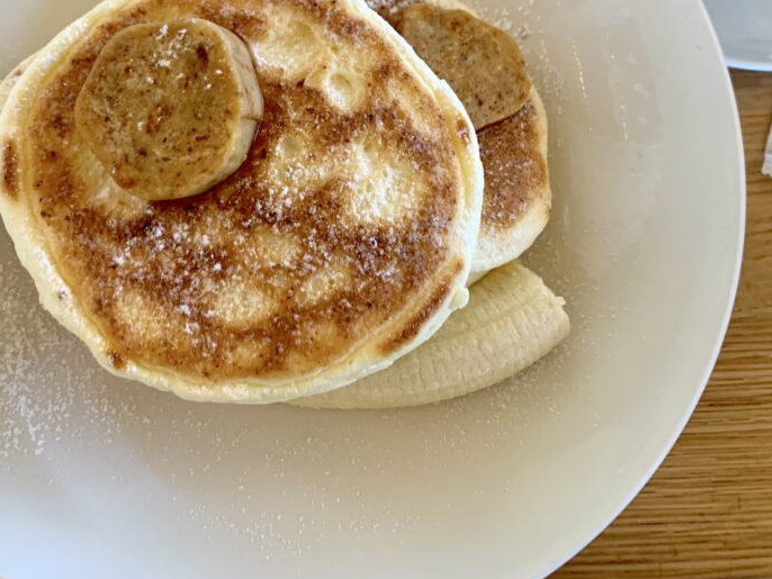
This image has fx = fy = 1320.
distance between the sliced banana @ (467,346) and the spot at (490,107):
2.5 inches
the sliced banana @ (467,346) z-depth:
13.6 inches
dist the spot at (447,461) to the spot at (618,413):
1.8 inches
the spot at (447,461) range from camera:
13.8 inches
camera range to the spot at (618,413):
13.6 inches
